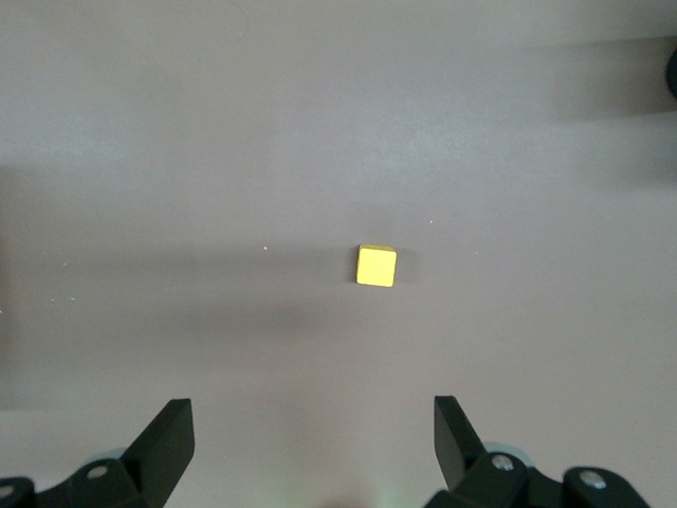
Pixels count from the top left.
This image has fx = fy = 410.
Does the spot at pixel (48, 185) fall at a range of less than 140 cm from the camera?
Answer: yep
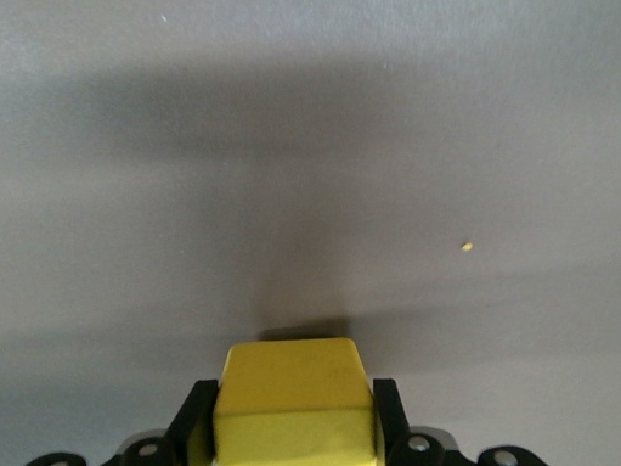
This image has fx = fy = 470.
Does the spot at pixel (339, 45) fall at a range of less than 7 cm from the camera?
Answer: nope
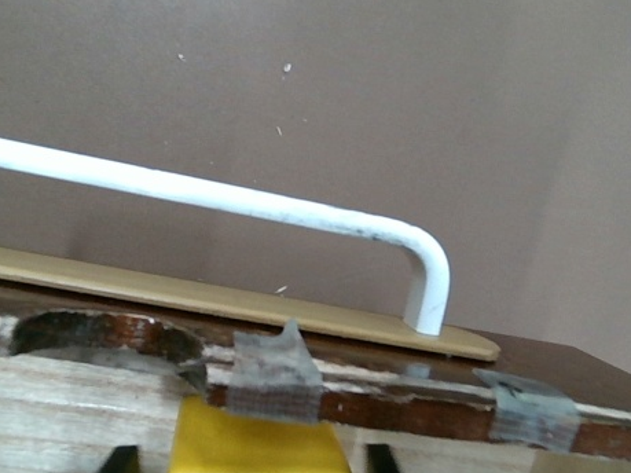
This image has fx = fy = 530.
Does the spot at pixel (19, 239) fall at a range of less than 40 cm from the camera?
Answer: yep
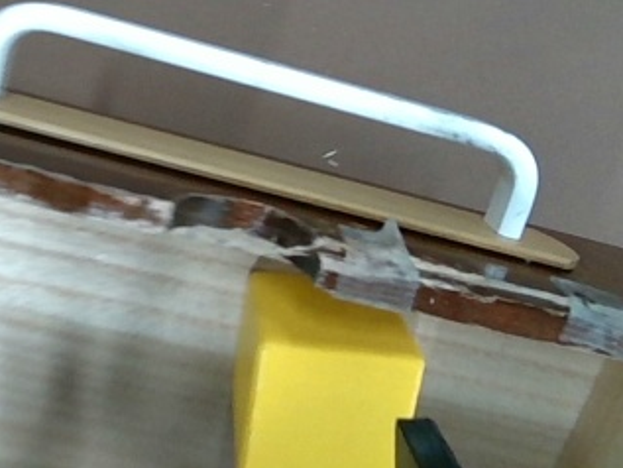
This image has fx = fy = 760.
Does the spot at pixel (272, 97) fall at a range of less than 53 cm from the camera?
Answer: yep
